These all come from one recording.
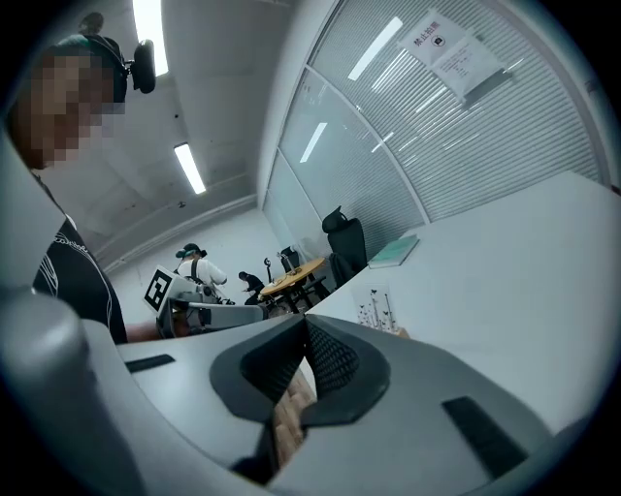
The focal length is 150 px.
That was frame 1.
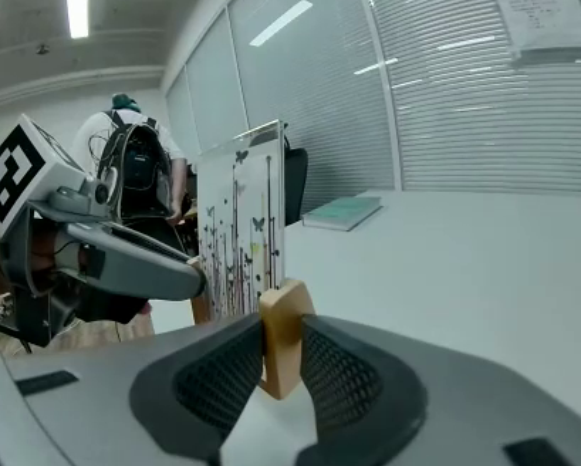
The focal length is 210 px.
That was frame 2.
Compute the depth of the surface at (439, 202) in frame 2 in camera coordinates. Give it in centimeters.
~64.6 cm.
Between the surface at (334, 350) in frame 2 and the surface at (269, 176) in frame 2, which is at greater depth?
The surface at (269, 176) in frame 2.
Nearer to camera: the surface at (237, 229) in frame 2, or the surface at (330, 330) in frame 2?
The surface at (330, 330) in frame 2.
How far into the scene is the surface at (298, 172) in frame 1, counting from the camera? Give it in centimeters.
~175.1 cm.
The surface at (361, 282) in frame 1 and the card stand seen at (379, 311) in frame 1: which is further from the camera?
The surface at (361, 282) in frame 1.
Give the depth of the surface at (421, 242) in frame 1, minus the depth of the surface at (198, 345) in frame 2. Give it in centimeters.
52.0 cm.
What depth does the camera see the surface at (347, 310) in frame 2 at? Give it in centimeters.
~30.6 cm.
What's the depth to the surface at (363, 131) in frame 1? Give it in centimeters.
~85.1 cm.
